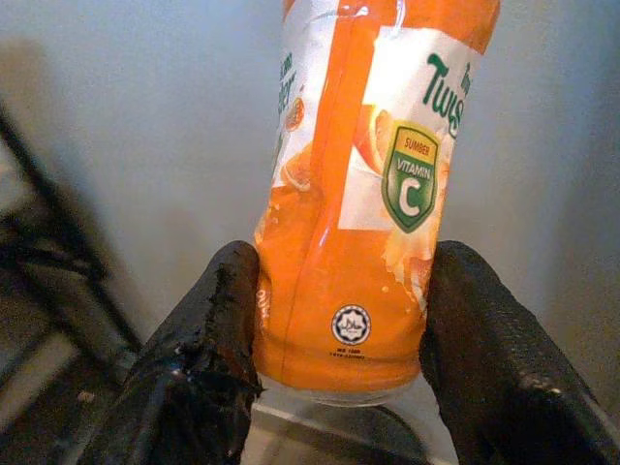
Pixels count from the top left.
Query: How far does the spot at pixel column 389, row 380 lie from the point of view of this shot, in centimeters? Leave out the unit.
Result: 8.4
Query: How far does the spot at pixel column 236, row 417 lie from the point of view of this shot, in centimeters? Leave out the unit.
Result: 6.7
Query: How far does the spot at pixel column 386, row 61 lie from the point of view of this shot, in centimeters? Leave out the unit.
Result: 7.7
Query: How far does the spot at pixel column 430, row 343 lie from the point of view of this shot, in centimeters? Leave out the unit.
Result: 8.5
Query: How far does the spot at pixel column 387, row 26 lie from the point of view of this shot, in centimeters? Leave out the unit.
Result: 7.6
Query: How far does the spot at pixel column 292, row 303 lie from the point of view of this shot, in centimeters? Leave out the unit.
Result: 8.2
